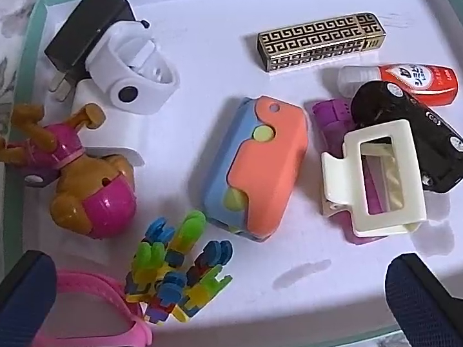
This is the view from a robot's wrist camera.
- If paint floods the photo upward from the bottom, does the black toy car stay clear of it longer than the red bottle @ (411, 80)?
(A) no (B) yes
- (A) no
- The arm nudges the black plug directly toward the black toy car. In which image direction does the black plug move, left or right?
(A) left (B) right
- (B) right
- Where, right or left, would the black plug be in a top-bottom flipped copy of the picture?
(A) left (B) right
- (A) left
